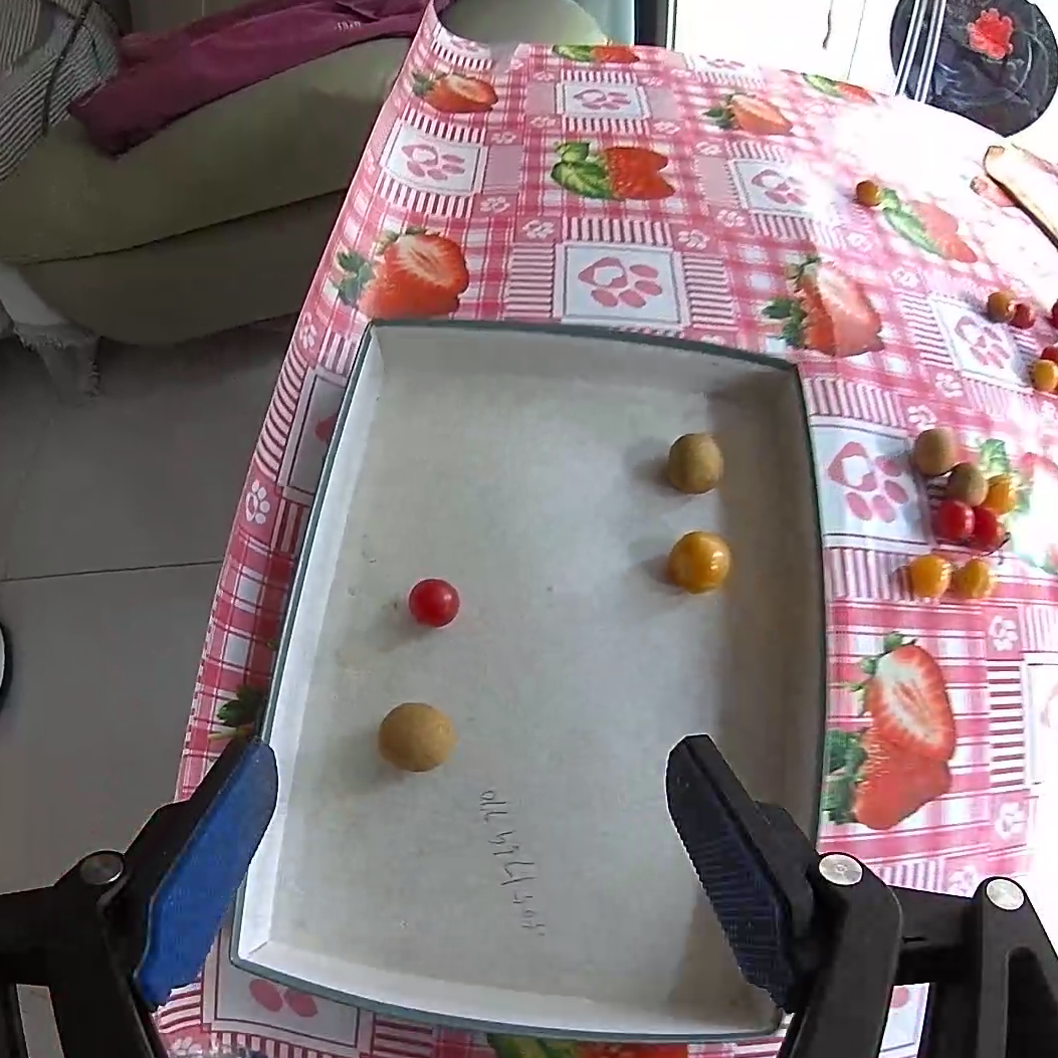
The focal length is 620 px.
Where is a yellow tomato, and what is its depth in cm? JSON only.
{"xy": [697, 562], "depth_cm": 23.6}
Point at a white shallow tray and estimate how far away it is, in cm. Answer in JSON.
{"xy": [354, 413], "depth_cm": 27.6}
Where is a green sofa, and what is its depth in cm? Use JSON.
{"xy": [224, 182], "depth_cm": 66.8}
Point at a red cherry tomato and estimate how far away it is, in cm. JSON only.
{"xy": [433, 602], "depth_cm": 24.5}
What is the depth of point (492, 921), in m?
0.217
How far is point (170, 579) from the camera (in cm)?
93.1
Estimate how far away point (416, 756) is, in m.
0.222
